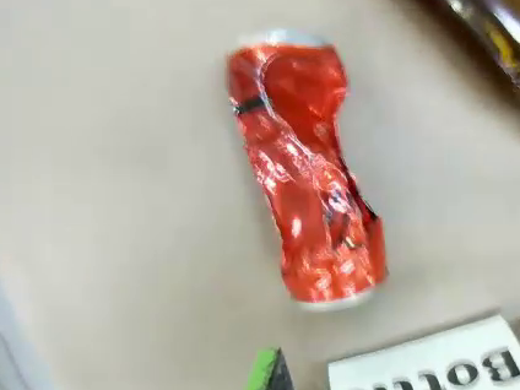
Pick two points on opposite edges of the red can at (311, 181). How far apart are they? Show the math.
Real size ~ 12.4 cm
Endpoints: (274, 32), (341, 300)
Apparent size = sqrt((341 - 274)**2 + (300 - 32)**2) = 276 px
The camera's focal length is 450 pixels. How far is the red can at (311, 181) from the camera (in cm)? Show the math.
Distance = focal length * real size / apparent size = 450 * 12.4 / 276 = 20.2 cm
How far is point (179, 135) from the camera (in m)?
0.230
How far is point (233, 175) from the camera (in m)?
0.236
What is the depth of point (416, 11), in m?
0.219
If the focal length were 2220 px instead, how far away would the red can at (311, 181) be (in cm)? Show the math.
Distance = focal length * real size / apparent size = 2220 * 12.4 / 276 = 99.7 cm
